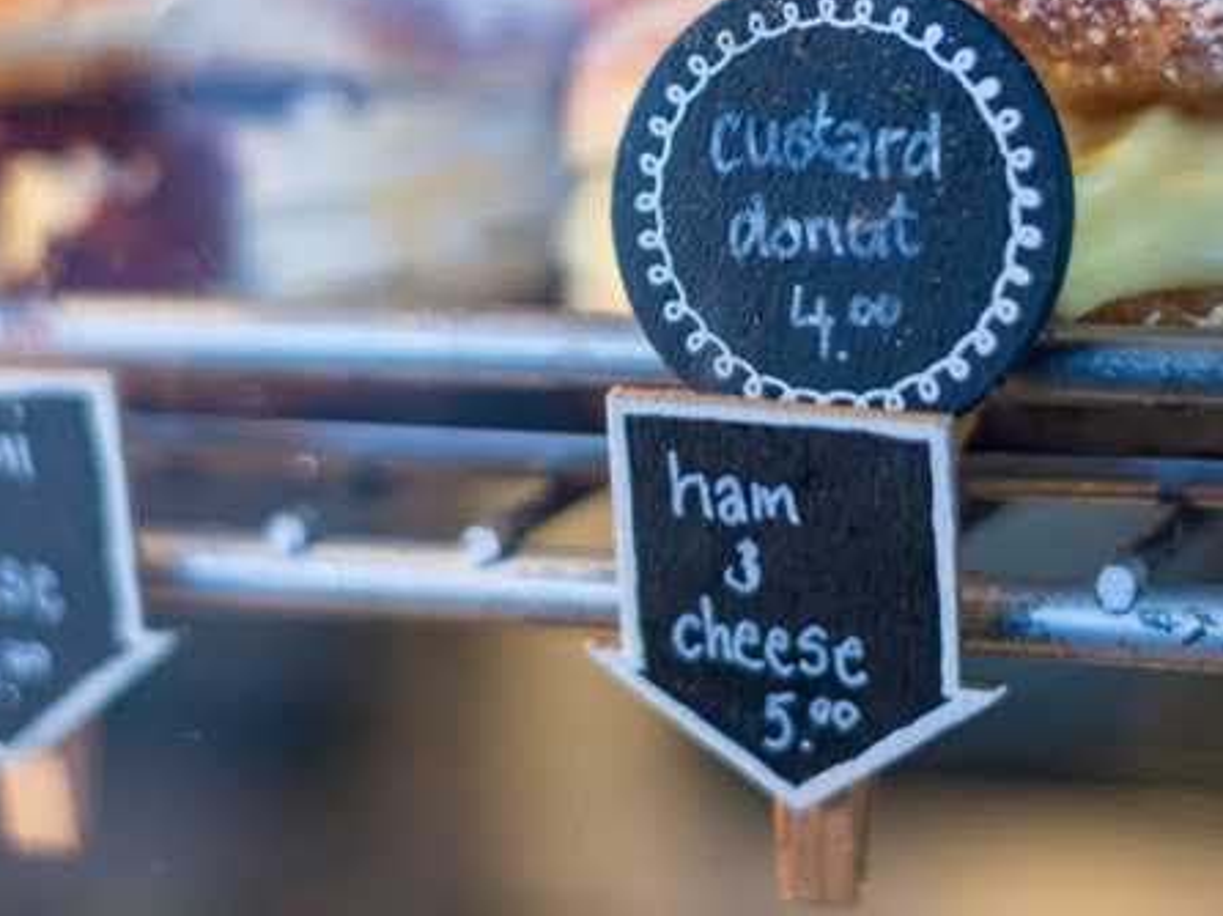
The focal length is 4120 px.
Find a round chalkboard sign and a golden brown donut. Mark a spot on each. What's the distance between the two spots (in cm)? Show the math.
Round chalkboard sign: at (845, 193), depth ≈ 37.1 cm
Golden brown donut: at (1218, 141), depth ≈ 41.5 cm
Offset across the image ≈ 4.0 cm
Depth offset = 41.5 − 37.1 = 4.4 cm
Total distance = √(offset across the image² + depth offset²) = √(4.0² + 4.4²) = 5.9 cm
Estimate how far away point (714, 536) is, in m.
0.381
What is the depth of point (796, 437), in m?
0.374
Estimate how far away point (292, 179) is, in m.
0.475
